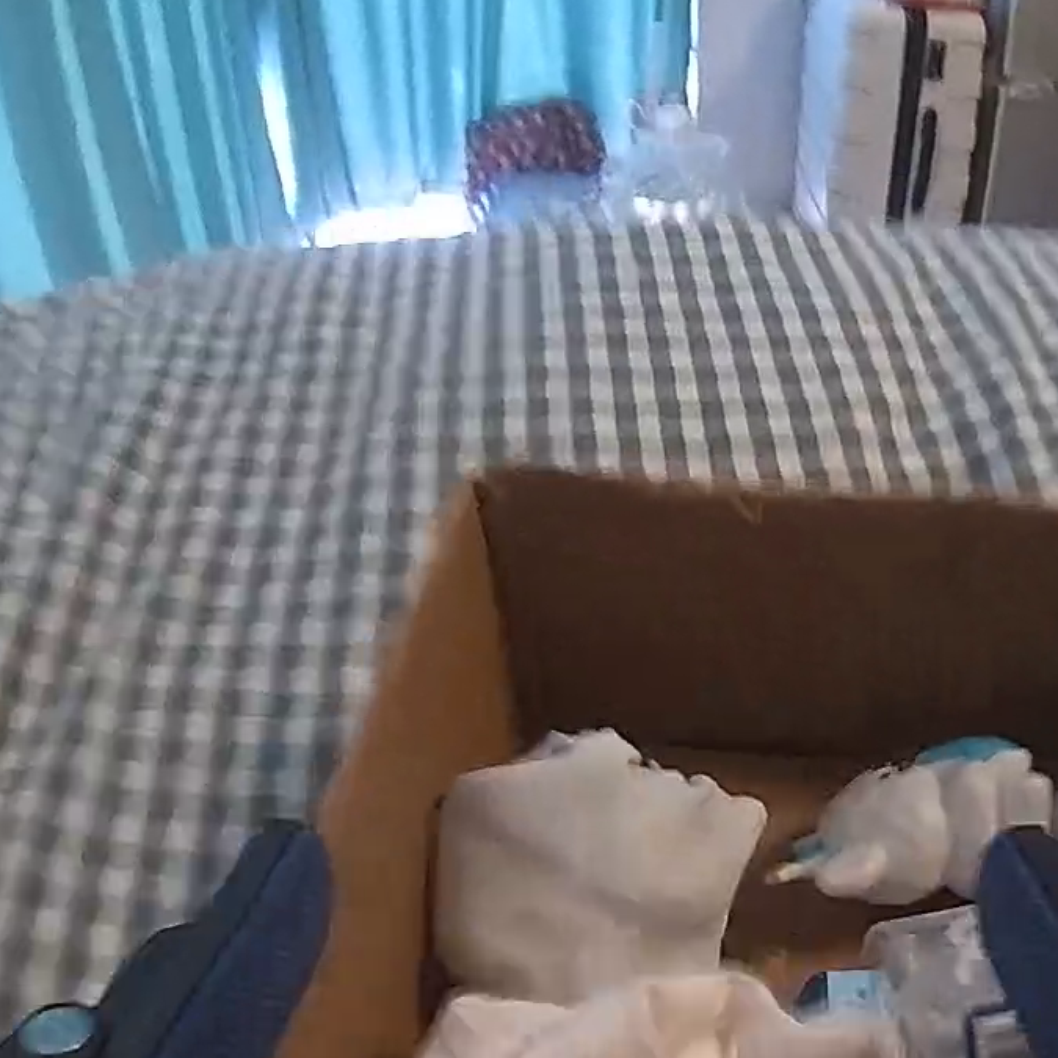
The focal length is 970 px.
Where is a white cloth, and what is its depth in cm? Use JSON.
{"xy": [590, 865], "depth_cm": 20.0}
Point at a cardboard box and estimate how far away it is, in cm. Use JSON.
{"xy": [781, 646], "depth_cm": 26.8}
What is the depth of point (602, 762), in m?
0.21
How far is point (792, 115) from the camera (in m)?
1.94
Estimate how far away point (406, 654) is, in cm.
20.2
